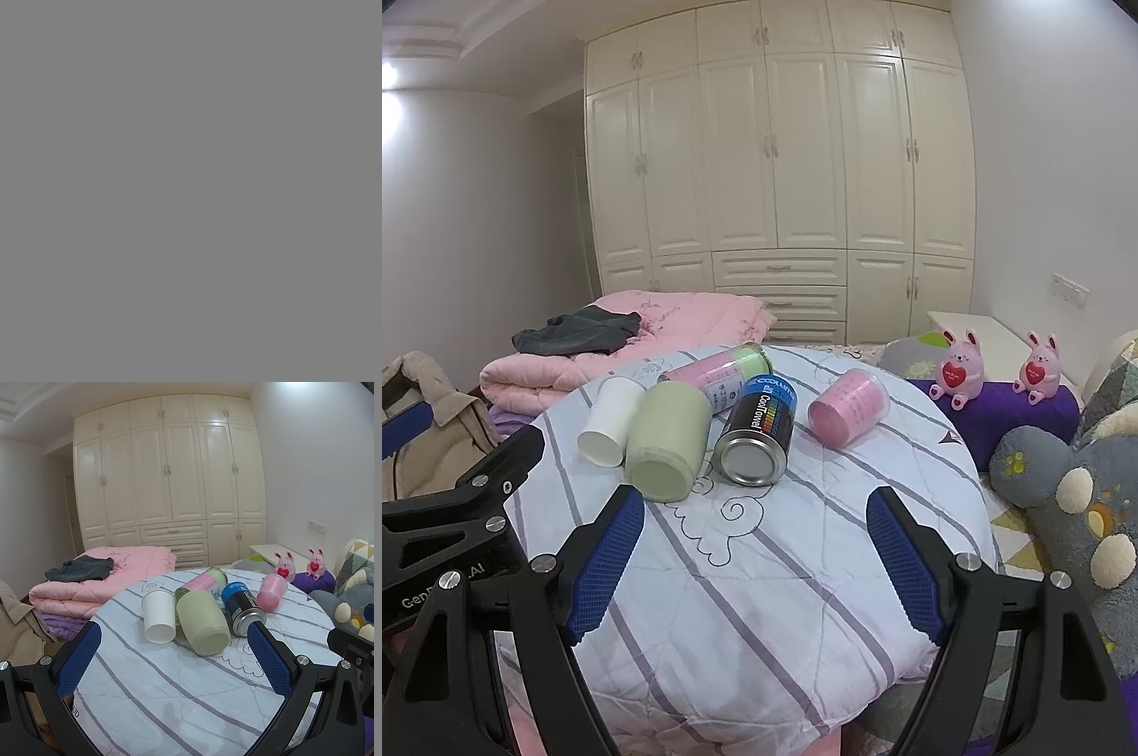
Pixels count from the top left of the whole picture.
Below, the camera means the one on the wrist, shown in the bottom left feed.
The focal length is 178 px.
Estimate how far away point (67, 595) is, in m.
0.916
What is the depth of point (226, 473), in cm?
180.0
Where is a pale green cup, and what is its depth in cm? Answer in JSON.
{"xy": [203, 623], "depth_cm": 25.6}
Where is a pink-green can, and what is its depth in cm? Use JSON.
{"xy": [204, 581], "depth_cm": 38.9}
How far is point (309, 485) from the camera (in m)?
1.040
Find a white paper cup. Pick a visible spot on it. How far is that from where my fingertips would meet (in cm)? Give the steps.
Where the fingertips would meet: pixel (172, 617), depth ≈ 13.1 cm
White paper cup: pixel (158, 615), depth ≈ 29.9 cm
Forward = object depth - fingertip depth = 29.9 - 13.1 = 16.8 cm
Right of the fingertips ≈ -2.5 cm
Down from the fingertips ≈ 4.2 cm
Distance = sqrt(forward^2 + right^2 + down^2) = sqrt(16.8^2 + (-2.5)^2 + 4.2^2) = 17.5 cm
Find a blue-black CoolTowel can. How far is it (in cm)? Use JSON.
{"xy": [241, 608], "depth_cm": 28.3}
